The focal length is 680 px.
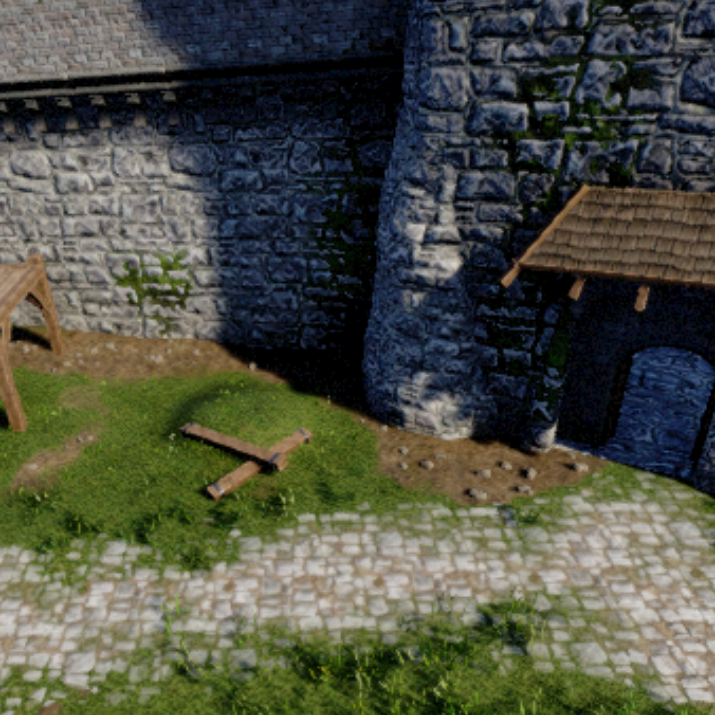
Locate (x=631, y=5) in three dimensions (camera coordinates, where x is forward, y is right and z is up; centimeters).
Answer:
(1232, 420, 555)

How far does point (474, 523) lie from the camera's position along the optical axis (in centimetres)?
1390

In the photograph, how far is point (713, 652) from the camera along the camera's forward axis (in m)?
11.3

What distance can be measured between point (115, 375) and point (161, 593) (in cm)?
875

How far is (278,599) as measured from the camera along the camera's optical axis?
39.1ft

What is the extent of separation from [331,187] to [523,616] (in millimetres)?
11007

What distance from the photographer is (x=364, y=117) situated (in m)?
16.8

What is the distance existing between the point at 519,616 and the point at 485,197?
8.04 meters

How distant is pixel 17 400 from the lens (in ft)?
52.0

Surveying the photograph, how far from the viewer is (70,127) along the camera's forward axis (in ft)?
57.9

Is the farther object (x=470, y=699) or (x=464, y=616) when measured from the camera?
(x=464, y=616)

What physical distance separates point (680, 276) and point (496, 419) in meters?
5.10

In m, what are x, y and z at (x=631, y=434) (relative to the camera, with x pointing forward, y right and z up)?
(16.75, 6.10, -1.88)

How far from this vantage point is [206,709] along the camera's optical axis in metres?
9.86

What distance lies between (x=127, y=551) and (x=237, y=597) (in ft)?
8.73

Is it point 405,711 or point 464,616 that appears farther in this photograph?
point 464,616

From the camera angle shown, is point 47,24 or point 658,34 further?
point 47,24

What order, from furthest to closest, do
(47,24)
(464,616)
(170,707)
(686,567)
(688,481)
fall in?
(47,24) > (688,481) > (686,567) > (464,616) > (170,707)

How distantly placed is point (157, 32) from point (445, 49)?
697 centimetres

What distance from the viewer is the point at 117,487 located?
14538 millimetres

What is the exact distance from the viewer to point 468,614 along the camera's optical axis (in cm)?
1181

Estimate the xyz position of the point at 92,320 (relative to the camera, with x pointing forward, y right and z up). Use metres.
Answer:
(20.59, -8.50, 1.16)

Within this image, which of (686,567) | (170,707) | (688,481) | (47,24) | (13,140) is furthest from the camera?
(13,140)
